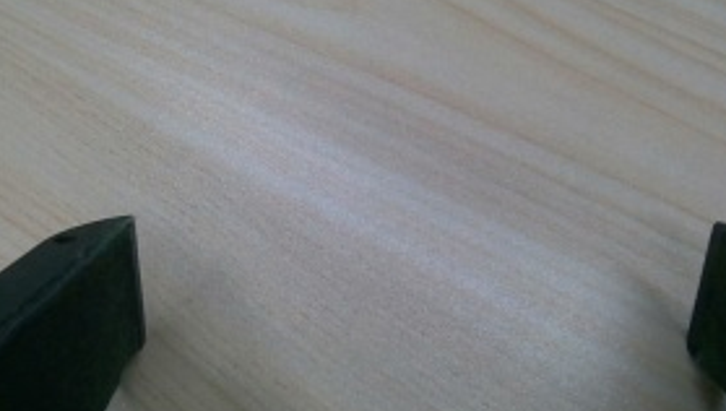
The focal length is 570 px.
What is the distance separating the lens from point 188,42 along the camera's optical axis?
0.412 feet

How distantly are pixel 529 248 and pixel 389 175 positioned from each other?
1.17 inches

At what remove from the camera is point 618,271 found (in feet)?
0.34

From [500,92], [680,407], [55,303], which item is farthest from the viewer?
[500,92]

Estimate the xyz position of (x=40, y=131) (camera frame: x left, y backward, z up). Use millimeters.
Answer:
(66, -115, 15)

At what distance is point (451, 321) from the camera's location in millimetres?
99

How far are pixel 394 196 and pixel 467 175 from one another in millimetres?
15

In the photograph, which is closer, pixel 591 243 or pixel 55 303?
pixel 55 303

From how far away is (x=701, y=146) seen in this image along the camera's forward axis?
11.5 cm

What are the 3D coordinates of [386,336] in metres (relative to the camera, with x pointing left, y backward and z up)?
(-0.004, -0.097, -0.022)

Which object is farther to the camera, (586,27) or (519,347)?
(586,27)

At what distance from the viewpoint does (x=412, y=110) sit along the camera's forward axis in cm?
11.8

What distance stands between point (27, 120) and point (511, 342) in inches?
4.15

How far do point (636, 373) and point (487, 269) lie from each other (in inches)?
1.16

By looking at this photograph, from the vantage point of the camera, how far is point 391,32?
12.7 cm

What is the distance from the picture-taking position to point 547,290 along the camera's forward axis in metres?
0.10

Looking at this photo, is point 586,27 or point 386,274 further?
point 586,27

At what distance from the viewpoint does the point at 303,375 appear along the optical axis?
9.4cm

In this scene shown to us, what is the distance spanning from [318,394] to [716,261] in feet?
0.20

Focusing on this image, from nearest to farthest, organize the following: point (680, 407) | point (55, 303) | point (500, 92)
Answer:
1. point (55, 303)
2. point (680, 407)
3. point (500, 92)

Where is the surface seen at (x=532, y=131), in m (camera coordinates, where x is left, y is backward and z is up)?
(-0.035, -0.116, 0.015)

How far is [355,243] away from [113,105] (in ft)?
0.20

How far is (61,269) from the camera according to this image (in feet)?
0.21
